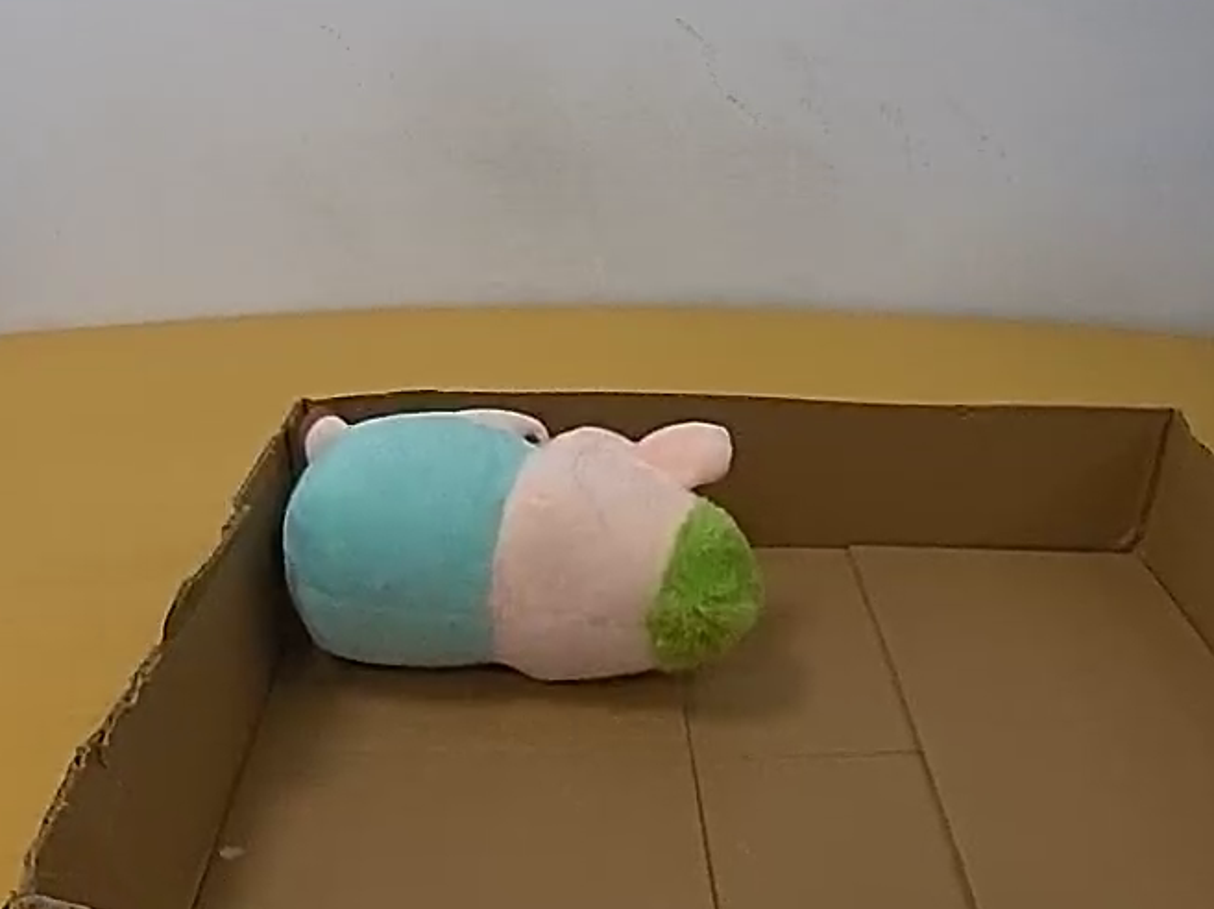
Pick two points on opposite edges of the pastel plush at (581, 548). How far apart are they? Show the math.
Physical size ≈ 17.7 cm
Edges: (284, 528), (754, 560)
Size in the image = √((754 − 284)² + (560 − 528)²) = 471 px
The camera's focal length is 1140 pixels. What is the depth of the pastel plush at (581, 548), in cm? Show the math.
Distance = focal length × physical size / size in the image = 1140 × 17.7 / 471 = 42.8 cm
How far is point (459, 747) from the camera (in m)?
0.415
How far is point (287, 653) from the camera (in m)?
0.454
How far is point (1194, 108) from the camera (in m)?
0.925
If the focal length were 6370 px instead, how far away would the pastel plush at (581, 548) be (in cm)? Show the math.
Distance = focal length × physical size / size in the image = 6370 × 17.7 / 471 = 239.4 cm
